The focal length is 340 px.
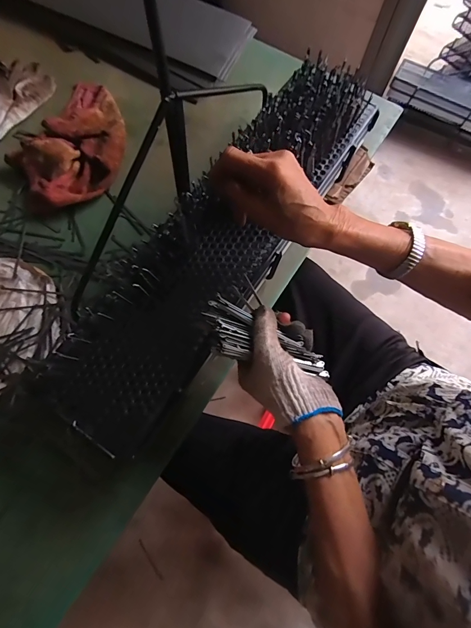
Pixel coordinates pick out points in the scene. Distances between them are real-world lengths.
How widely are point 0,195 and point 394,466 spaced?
2.260ft

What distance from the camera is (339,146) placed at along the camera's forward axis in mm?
489

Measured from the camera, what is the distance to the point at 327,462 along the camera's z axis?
11.44 inches

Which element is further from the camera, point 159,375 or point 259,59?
point 259,59

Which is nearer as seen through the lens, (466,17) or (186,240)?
(186,240)

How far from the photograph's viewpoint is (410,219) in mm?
1299

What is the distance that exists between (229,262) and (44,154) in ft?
1.15

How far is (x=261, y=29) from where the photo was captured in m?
1.80

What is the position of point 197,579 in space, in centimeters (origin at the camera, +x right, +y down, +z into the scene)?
(-10.1, 70.4, 88.9)

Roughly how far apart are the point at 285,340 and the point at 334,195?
31.1cm

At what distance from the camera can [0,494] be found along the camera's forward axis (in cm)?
40.9

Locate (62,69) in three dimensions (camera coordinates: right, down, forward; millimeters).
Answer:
(-328, -465, 637)

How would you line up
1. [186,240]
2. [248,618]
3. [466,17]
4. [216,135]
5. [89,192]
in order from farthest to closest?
1. [466,17]
2. [248,618]
3. [216,135]
4. [89,192]
5. [186,240]

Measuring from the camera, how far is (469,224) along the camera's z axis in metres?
1.29

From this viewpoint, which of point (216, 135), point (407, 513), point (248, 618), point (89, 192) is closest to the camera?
point (407, 513)

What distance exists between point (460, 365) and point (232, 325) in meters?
1.02

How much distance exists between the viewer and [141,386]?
378mm

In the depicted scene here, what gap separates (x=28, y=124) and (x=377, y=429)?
0.74 m

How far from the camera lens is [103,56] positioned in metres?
0.67

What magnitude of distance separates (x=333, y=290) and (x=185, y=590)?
34.45 inches

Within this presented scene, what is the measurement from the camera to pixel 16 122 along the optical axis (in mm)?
592

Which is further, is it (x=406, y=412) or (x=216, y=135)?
(x=216, y=135)

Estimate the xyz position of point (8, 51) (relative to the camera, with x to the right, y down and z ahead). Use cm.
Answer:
(-43.6, -50.4, 64.5)
